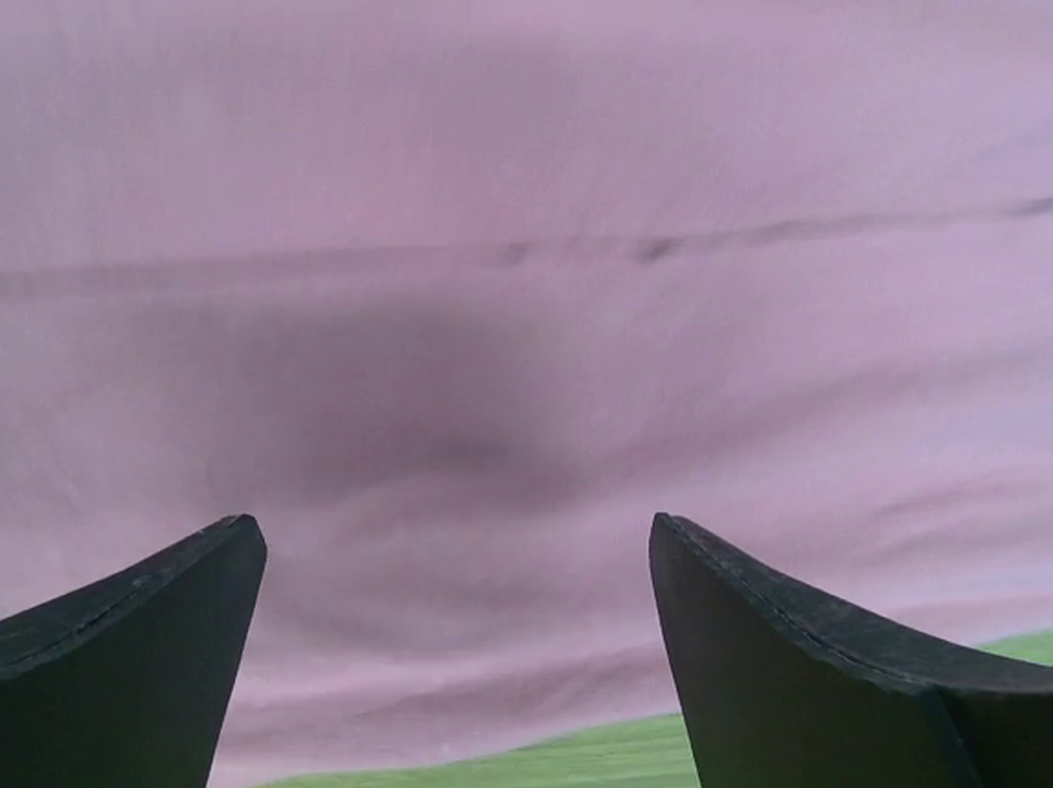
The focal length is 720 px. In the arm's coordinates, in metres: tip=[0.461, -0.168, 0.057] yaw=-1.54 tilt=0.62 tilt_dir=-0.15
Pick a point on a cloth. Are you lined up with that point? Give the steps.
Cloth: pixel (451, 289)
Going straight down, the gripper lands at: (441, 475)
Gap right in the picture ≈ 0.002 m
Gap up in the picture ≈ 0.047 m
Picture right, in the arm's axes = (cos(yaw), sin(yaw)) = (cos(-1.54), sin(-1.54)) = (0.031, -1.000)
Picture up, in the arm's axes = (-sin(yaw), cos(yaw)) = (1.000, 0.031)
Move = gap right × picture right + gap up × picture up = 0.002 × (0.031, -1.000) + 0.047 × (1.000, 0.031) = (0.047, -0.001) m
New position = tip + move = (0.461, -0.168) + (0.047, -0.001) = (0.508, -0.169) m
Distance to move = √(0.047² + (-0.001)²) = 0.047 m
Lined up (within 0.02 m)? 0.047 ≥ 0.02, so no
